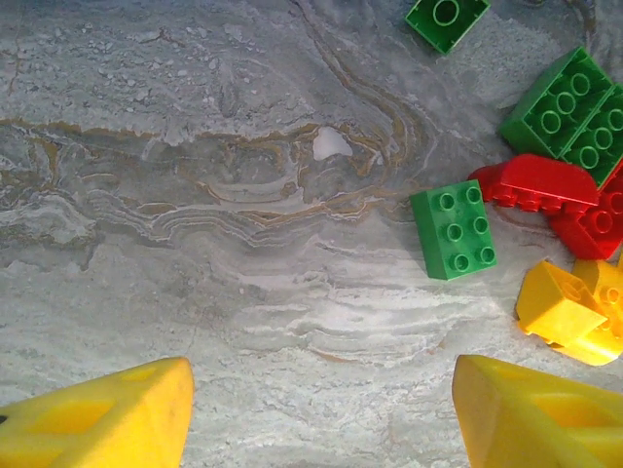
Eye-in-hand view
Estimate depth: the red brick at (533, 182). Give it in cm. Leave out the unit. 19.6
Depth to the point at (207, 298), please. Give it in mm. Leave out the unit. 188
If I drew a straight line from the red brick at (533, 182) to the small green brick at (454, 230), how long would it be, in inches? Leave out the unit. 1.9
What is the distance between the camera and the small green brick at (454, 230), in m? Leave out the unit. 0.198
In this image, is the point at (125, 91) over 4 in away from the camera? yes
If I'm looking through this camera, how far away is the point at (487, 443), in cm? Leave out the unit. 7.6
